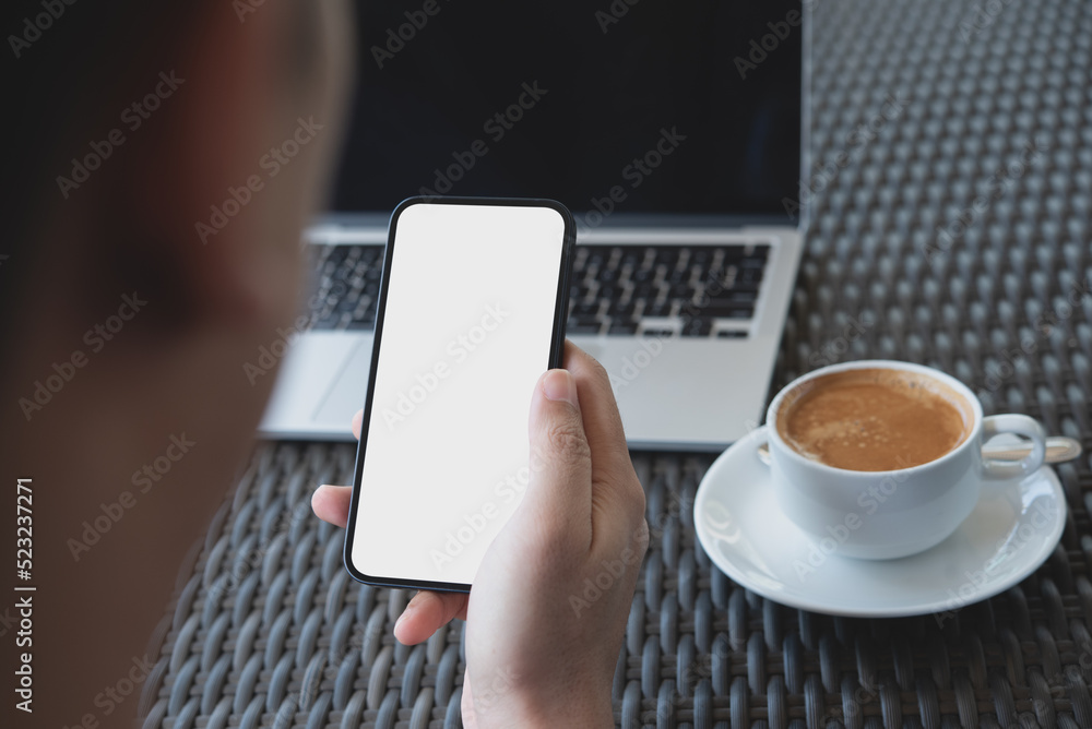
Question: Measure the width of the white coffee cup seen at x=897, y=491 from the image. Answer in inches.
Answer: 3.1 in.

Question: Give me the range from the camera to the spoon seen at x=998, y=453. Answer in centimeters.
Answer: 47.6 cm.

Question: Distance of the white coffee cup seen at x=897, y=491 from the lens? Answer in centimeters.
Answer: 44.2 cm.

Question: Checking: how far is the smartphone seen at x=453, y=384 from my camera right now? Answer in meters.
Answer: 0.453 m.

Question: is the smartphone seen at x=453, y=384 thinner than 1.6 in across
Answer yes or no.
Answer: No.

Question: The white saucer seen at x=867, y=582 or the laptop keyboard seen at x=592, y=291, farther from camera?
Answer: The laptop keyboard.

